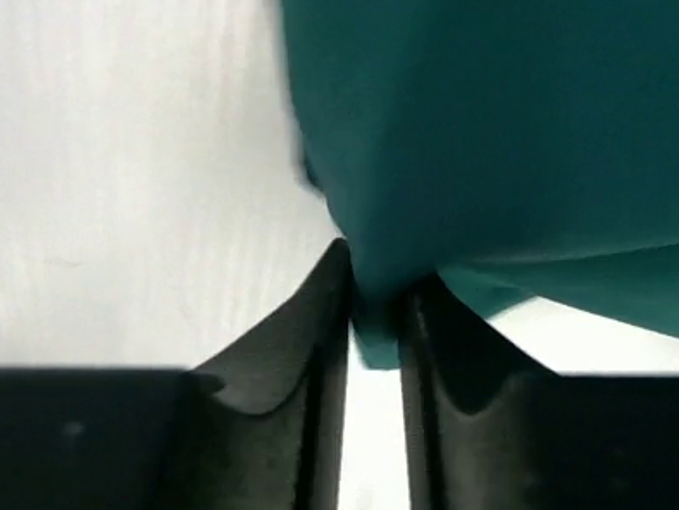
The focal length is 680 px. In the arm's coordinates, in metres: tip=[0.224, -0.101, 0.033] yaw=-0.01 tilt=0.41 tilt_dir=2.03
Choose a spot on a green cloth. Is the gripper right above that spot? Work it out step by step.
Green cloth: at (610, 6)
Where the gripper would land: (388, 208)
Gap right in the image ≈ 0.043 m
Gap up in the image ≈ 0.057 m
Image right, in the arm's axes = (cos(yaw), sin(yaw)) = (cos(-0.01), sin(-0.01)) = (1.000, -0.010)
Image up, in the arm's axes = (-sin(yaw), cos(yaw)) = (0.010, 1.000)
Move = gap right * image right + gap up * image up = 0.043 * (1.000, -0.010) + 0.057 * (0.010, 1.000) = (0.044, 0.057) m
Target = tip + move = (0.224, -0.101) + (0.044, 0.057) = (0.268, -0.044) m
Length of the move = sqrt(0.044^2 + 0.057^2) = 0.072 m
Lined up (within 0.02 m)? 0.072 >= 0.02, so no
